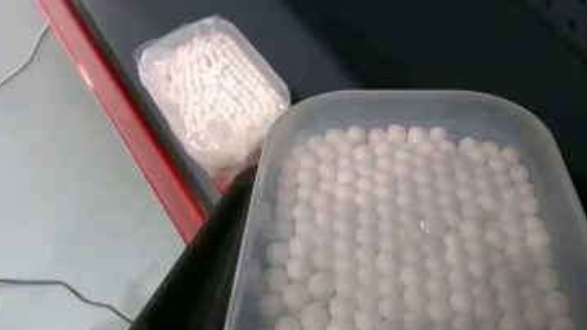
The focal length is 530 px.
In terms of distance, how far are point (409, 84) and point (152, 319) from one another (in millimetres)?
333

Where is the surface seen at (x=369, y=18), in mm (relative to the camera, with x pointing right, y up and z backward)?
(61, 116, -428)

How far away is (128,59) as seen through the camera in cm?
43.1

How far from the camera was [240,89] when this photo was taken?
0.300m

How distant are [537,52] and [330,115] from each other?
0.334 metres

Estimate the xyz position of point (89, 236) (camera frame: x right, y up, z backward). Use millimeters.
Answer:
(-489, -178, -1351)

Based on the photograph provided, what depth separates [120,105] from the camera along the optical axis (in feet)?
1.384

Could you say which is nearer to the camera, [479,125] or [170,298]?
[170,298]

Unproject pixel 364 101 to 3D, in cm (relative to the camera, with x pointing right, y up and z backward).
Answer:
(1.6, 1.4, -11.6)

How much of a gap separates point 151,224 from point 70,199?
23.4 centimetres

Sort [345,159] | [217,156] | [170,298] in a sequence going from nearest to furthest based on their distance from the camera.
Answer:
[170,298] < [345,159] < [217,156]

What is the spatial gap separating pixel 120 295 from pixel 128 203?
22.4 centimetres

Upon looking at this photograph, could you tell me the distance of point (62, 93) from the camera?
5.067 feet

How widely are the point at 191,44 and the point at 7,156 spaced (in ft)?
4.450

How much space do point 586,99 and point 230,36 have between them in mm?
251

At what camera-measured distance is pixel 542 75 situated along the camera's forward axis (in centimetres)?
37.7

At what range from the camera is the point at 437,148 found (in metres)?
0.111

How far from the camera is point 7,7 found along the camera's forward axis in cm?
173.3

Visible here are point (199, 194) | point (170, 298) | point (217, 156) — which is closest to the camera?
point (170, 298)

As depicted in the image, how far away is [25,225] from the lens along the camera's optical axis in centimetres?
139.5

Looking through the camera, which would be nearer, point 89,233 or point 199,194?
point 199,194

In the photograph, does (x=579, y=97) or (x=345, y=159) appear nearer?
(x=345, y=159)

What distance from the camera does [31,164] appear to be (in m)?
1.465
